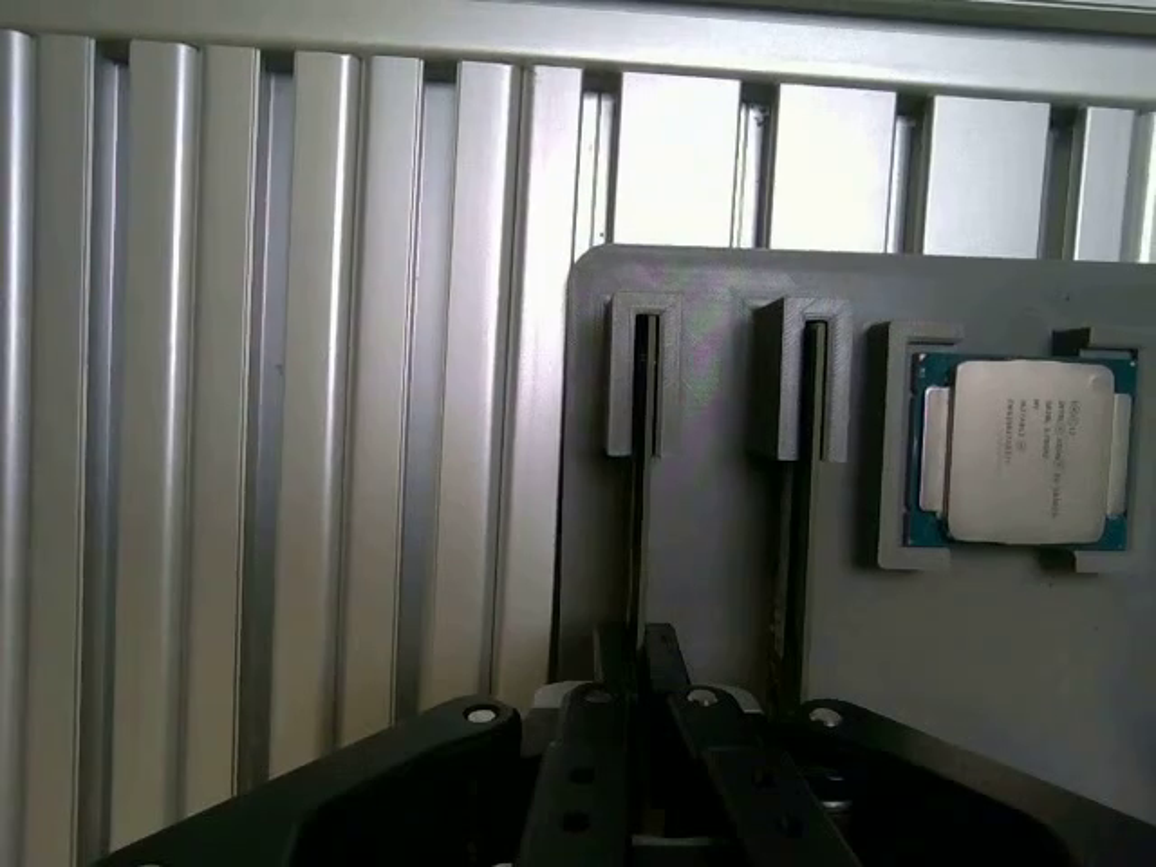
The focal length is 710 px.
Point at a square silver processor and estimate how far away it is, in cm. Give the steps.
Position in the image: (1030, 452)
Endpoints: (1025, 542), (1035, 362)
Apparent span = √((1035 - 1025)² + (542 - 362)²) = 180 px
Physical span ≈ 4.1 cm
Distance from the camera = focal length × physical span / apparent span = 710 × 4.1 / 180 = 16.2 cm
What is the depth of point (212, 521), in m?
0.178
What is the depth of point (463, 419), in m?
0.179
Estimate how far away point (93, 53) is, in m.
0.173
